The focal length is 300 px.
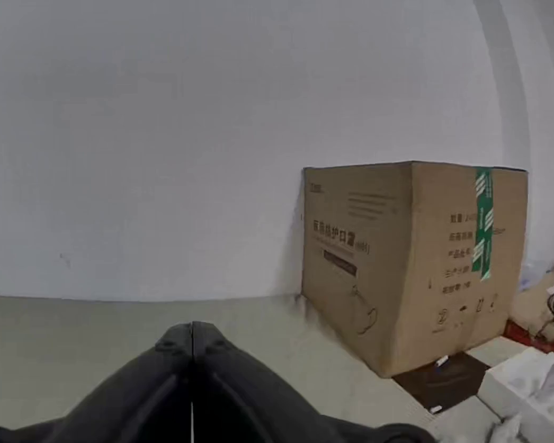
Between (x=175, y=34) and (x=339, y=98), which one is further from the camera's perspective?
(x=339, y=98)

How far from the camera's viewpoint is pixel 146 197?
0.991m

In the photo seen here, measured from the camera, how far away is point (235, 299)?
112.1 cm

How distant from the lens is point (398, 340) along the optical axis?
646 mm

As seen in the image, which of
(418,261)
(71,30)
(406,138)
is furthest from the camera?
(406,138)

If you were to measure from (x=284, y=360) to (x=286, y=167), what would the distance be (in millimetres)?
692

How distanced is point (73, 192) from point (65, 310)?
43.7cm

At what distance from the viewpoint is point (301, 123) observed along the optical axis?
3.718 ft

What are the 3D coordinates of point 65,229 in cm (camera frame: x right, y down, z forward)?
(-76.3, 4.1, 90.6)

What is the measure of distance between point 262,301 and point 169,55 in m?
0.985

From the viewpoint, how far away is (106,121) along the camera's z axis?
0.906 meters

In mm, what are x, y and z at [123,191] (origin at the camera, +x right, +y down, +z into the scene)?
(-540, -104, 961)

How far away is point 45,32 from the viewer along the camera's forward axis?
76.1cm

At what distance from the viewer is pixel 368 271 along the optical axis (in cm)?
76.0

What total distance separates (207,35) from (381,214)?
88.1cm

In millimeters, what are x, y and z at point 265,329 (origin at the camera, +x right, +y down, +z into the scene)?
(-24, 330, 895)

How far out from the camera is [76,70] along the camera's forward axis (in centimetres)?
83.6

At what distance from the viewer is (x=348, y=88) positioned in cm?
117.3

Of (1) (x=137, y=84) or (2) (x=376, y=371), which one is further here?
(1) (x=137, y=84)

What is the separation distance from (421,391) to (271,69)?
44.35 inches

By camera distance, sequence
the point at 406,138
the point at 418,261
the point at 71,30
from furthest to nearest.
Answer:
the point at 406,138
the point at 71,30
the point at 418,261

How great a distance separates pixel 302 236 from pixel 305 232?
0.104 ft
